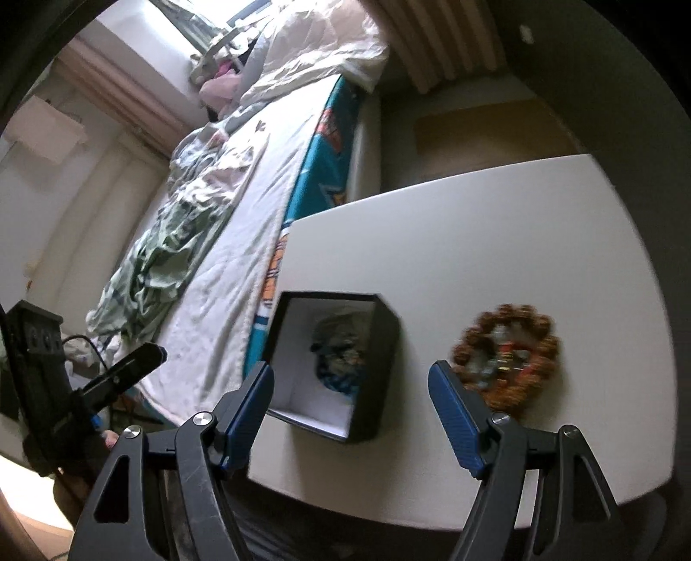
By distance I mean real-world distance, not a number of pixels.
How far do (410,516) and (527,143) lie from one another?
1.121 metres

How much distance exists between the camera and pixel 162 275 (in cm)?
50.1

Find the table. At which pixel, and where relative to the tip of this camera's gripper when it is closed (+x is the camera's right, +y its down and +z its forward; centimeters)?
(496,241), offset (13.9, -9.0, 9.0)

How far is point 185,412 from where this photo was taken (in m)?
0.340

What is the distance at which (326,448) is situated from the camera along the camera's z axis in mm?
218

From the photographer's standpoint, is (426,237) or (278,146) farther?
(278,146)

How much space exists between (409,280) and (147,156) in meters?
2.573

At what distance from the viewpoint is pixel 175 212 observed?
0.568 meters

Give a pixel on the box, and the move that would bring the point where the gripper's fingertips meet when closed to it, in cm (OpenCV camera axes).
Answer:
[375, 367], offset (1.9, 1.6, 6.6)

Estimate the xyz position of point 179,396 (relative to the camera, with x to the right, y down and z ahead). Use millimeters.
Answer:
(-287, 169, 366)

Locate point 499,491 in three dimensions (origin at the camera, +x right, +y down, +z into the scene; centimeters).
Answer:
(3.8, 4.9, 4.6)

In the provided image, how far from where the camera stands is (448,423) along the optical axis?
3.56 inches

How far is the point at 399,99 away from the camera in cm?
116.5

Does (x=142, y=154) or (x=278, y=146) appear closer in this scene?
(x=278, y=146)

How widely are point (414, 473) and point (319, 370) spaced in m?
0.128

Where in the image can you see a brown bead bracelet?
[505,357]

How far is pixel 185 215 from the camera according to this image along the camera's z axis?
1.822ft

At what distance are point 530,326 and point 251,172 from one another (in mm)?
626

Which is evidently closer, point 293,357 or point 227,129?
point 293,357
